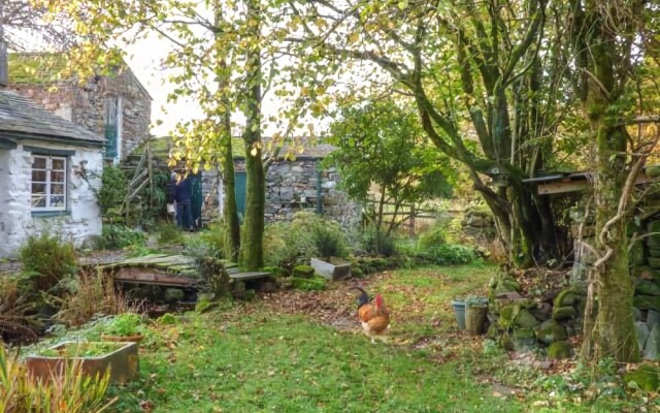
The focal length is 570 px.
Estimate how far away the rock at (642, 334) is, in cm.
540.6
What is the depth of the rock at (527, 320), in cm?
607.8
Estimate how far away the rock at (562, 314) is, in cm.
589.8
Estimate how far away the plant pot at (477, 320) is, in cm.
698.4
